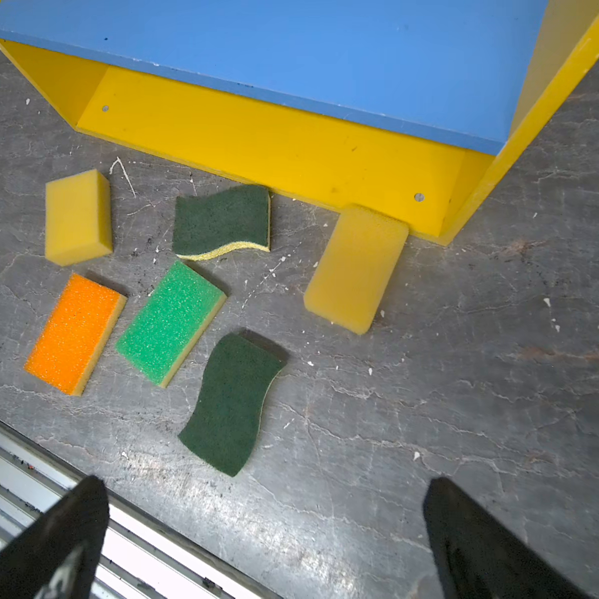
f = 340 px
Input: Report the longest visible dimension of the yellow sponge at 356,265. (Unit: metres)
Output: 0.115 m
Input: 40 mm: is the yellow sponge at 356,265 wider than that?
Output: yes
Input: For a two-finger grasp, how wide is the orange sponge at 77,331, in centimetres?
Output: 7.1 cm
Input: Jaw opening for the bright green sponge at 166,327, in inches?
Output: 2.7 in
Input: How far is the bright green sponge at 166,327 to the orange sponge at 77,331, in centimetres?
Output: 10.6 cm
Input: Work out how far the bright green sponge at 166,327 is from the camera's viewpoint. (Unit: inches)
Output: 14.1 in
